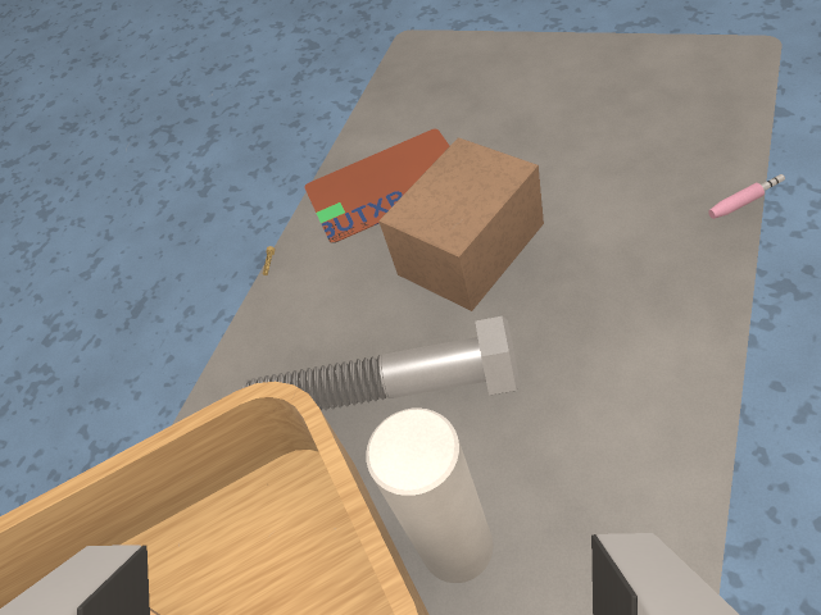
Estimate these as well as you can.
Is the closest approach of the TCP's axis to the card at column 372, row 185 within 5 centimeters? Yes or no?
no
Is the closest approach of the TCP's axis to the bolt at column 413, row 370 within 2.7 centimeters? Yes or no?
yes
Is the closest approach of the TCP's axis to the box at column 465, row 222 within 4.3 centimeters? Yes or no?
no
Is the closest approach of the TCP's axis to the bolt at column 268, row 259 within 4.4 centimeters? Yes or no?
no
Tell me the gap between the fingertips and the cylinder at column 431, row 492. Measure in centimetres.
8.7 centimeters
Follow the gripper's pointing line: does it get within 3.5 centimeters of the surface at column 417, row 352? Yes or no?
yes
